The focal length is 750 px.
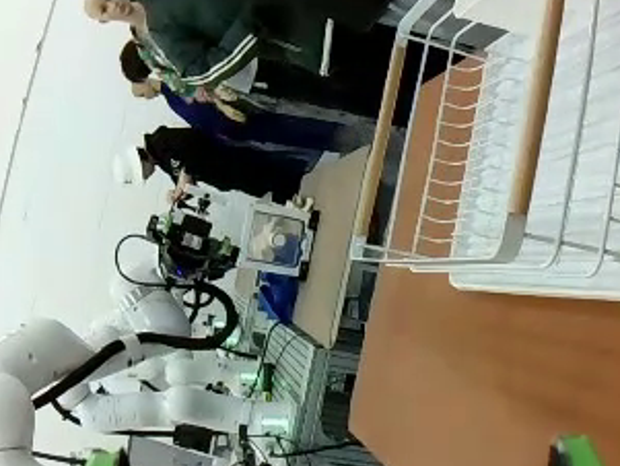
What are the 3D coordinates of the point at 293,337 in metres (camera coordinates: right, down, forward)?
(-0.056, 0.344, 2.458)

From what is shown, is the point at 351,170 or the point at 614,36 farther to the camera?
the point at 351,170

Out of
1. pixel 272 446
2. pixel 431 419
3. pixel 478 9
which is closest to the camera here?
pixel 478 9

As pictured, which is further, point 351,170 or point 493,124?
point 351,170

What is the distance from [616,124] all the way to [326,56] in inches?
79.46

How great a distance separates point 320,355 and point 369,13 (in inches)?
41.65

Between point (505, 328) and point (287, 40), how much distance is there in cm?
193.3

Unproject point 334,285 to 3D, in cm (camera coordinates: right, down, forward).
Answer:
(7.4, 15.8, 223.9)

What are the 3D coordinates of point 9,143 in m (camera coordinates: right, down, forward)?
(-2.051, -0.626, 4.791)

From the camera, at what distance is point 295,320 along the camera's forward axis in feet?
8.702

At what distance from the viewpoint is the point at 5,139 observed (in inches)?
188.37

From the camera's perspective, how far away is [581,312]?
616 millimetres

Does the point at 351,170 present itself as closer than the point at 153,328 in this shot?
No

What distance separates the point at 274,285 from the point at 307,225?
257 mm

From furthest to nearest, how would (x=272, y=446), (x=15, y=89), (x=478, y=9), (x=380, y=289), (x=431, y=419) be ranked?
(x=15, y=89), (x=272, y=446), (x=380, y=289), (x=431, y=419), (x=478, y=9)

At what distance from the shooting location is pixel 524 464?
64.6 centimetres

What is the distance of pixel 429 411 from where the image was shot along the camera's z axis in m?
0.892

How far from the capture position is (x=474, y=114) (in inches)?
37.74

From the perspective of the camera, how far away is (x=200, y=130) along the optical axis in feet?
14.733

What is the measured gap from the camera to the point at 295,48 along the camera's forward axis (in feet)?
8.316

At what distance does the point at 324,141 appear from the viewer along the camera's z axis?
4.300 meters

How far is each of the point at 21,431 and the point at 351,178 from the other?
5.105 feet

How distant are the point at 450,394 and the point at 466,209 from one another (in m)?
0.227
